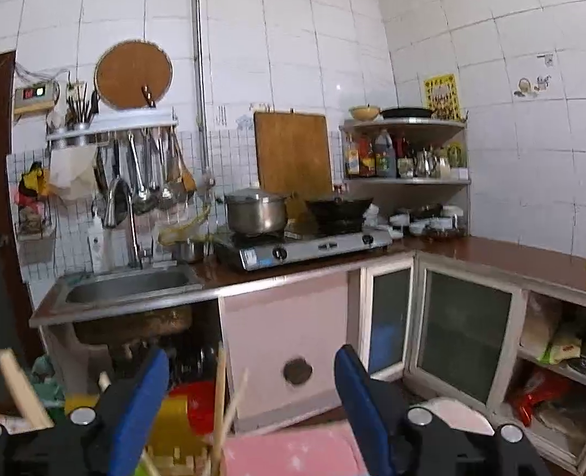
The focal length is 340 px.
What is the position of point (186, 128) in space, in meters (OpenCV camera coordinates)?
(-0.484, -0.522, 1.459)

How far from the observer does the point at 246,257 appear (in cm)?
113.8

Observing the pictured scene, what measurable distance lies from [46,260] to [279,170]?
3.997ft

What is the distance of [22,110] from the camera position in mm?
1035

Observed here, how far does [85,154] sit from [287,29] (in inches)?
50.82

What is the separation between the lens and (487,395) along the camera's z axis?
1.113 meters

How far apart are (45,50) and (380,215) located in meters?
2.045

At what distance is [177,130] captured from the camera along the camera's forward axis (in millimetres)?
1439

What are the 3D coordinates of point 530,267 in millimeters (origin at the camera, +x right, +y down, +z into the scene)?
(947, 92, 1083)

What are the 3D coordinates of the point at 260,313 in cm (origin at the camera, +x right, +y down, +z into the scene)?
(-11.3, 26.6, 116.4)

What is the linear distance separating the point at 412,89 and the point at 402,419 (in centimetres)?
228.0

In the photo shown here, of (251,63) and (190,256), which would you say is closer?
(190,256)

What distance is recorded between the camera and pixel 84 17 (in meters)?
1.130

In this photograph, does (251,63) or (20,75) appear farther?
(251,63)

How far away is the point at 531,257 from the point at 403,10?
5.721 ft

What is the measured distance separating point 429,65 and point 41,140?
7.128ft

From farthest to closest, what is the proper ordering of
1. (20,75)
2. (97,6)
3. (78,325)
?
(97,6)
(20,75)
(78,325)

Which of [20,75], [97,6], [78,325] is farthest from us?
[97,6]

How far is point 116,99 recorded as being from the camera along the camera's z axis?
1.266 meters

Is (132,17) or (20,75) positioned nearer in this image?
(20,75)

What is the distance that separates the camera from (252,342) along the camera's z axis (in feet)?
3.835

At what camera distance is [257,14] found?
156.4 cm

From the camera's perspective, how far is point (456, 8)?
1.481 m
